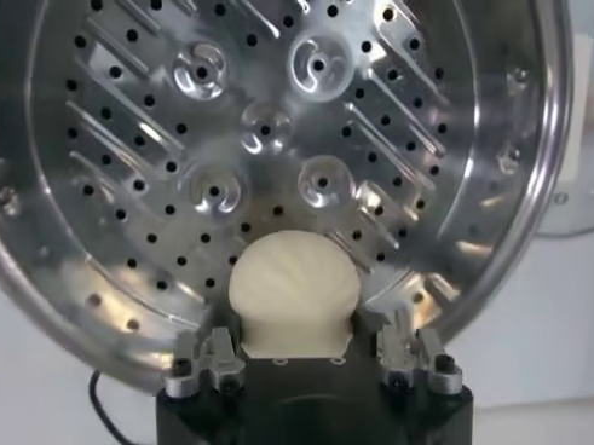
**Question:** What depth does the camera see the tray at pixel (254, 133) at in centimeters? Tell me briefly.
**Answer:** Somewhere near 25.2 cm.

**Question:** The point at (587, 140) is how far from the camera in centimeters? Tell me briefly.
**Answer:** Roughly 43.4 cm.

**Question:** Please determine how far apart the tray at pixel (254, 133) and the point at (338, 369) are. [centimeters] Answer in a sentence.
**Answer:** My estimate is 15.4 cm.

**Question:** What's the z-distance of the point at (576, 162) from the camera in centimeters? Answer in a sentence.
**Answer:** It's about 24.0 cm away.

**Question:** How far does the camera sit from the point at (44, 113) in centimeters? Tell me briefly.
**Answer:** 22.9 cm or so.

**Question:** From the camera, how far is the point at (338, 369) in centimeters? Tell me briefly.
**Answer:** About 15.8 cm from the camera.

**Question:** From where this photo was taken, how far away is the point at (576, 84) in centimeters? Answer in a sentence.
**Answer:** It's 22.5 cm away.

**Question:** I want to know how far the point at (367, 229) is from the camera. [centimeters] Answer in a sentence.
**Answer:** I'd say 27.7 cm.

